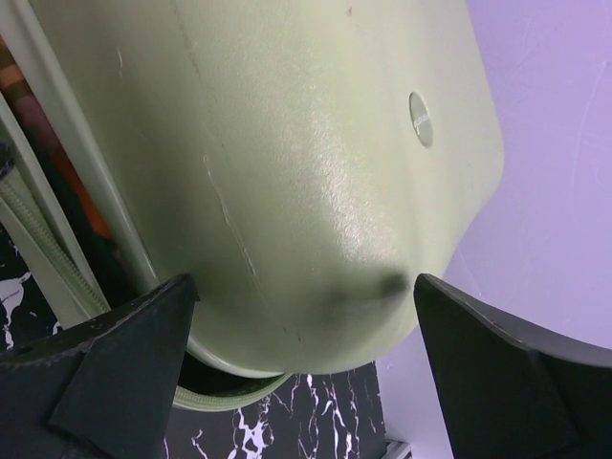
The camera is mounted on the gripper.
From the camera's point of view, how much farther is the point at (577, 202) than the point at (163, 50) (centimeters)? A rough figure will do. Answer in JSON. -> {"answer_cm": 34}
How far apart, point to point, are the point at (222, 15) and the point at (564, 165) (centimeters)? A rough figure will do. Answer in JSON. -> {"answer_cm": 49}
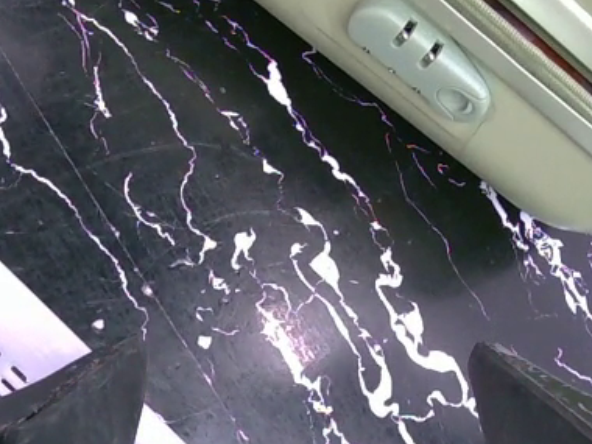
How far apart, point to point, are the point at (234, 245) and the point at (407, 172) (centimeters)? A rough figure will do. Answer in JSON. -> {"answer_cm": 13}
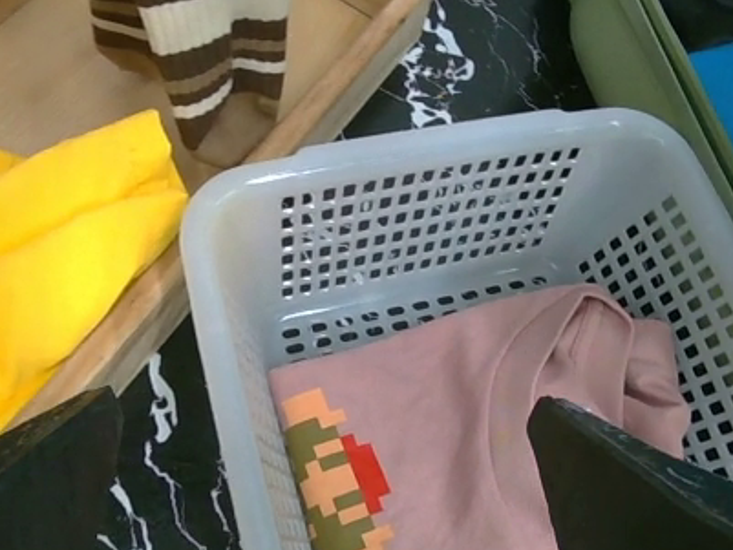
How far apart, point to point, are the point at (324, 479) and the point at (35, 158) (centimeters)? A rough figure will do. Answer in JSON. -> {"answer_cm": 20}
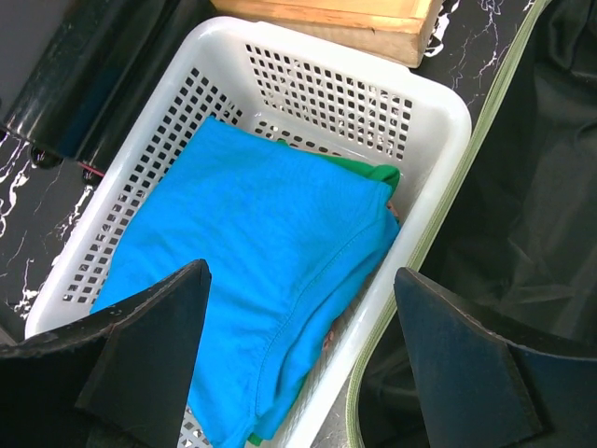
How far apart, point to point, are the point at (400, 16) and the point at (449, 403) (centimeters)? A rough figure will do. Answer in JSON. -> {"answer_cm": 35}
